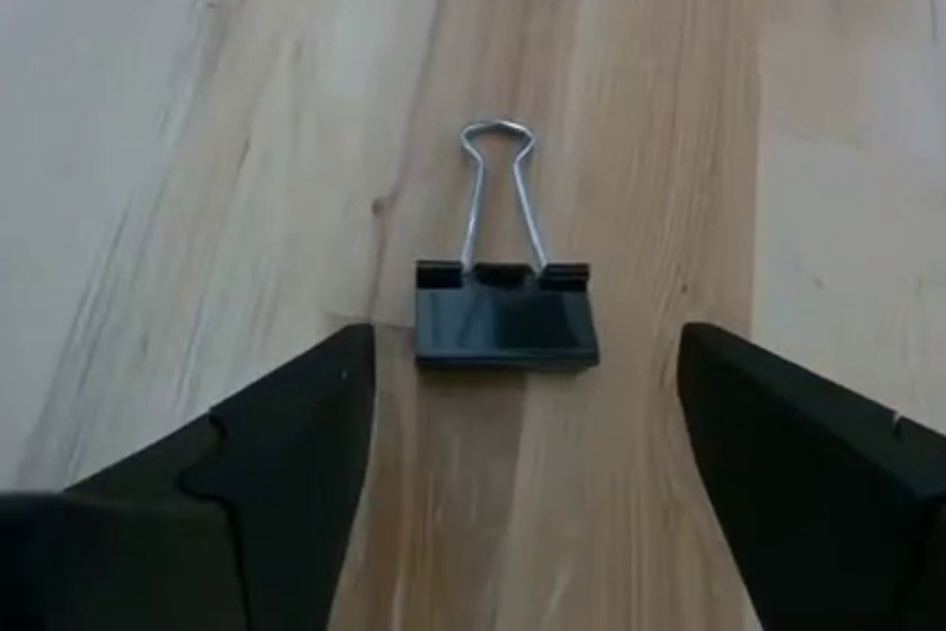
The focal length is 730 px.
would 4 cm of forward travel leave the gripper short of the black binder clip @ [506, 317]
No.
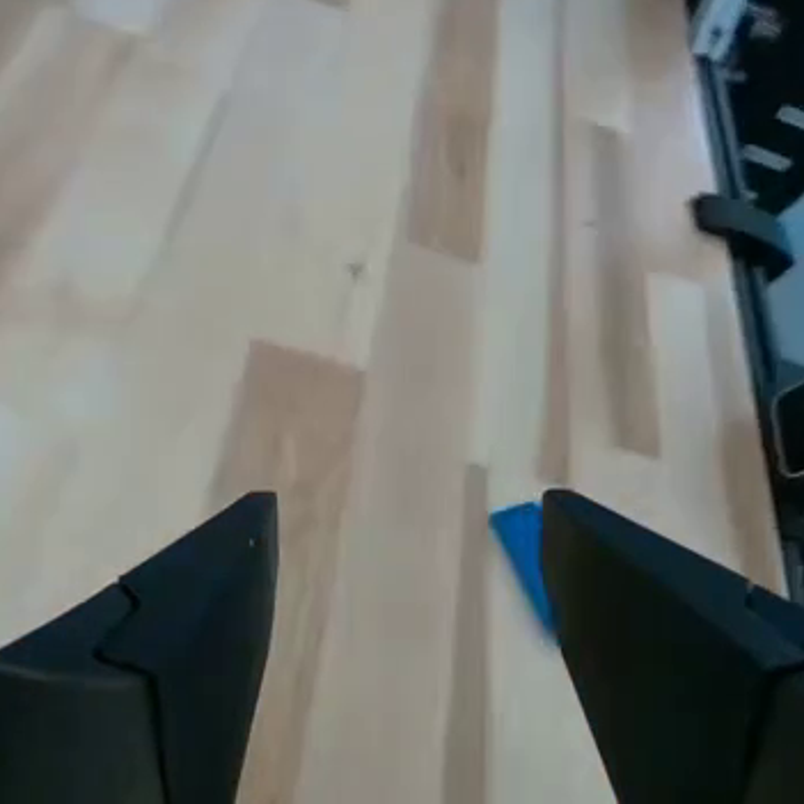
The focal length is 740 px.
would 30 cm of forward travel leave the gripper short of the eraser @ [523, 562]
No.
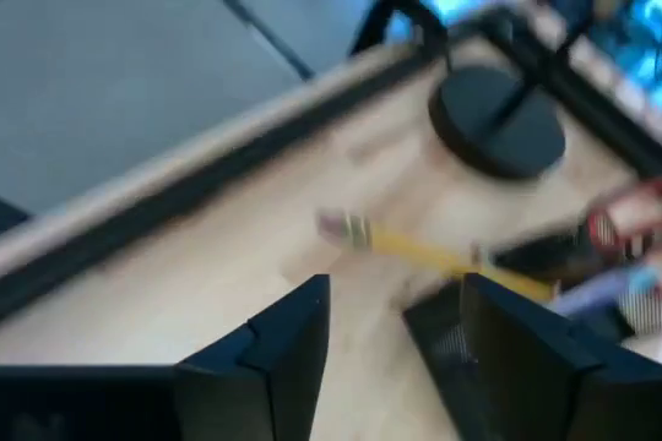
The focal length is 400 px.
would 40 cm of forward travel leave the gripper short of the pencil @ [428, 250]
No.
